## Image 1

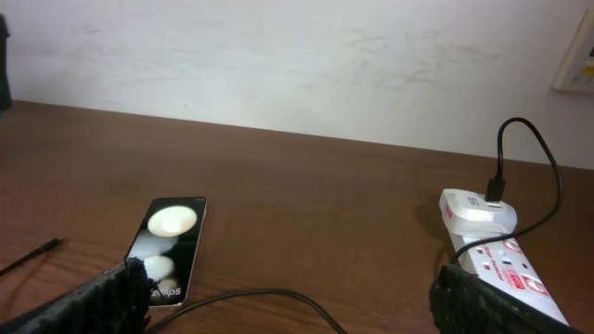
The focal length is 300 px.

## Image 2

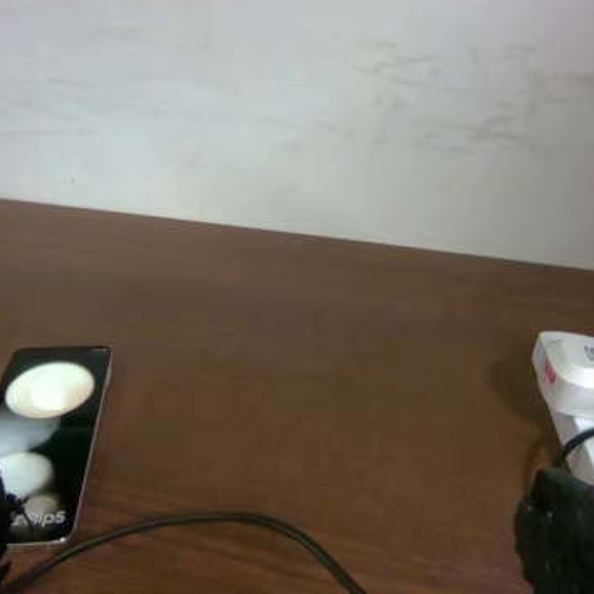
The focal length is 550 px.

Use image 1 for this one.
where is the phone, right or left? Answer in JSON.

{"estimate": "left"}

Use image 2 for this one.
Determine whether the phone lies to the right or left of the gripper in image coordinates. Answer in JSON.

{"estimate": "left"}

